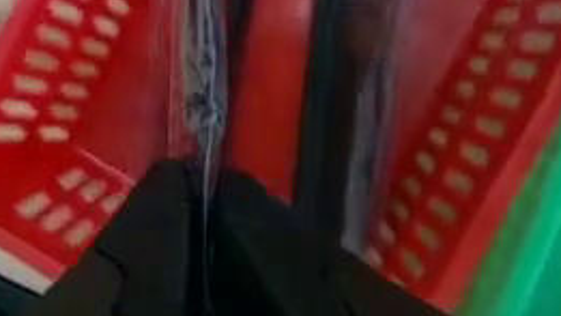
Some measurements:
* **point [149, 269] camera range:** 2.7 in
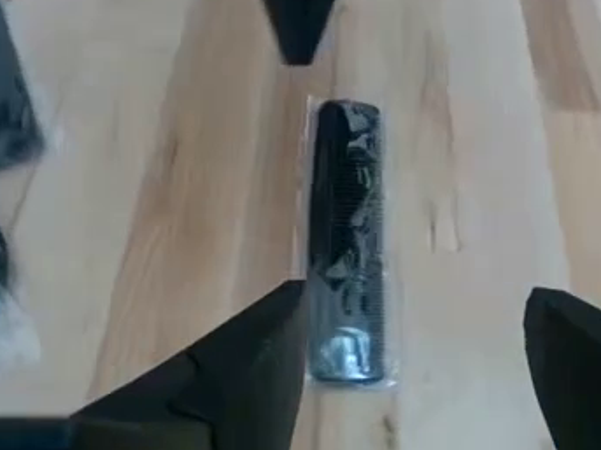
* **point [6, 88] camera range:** 10.5 in
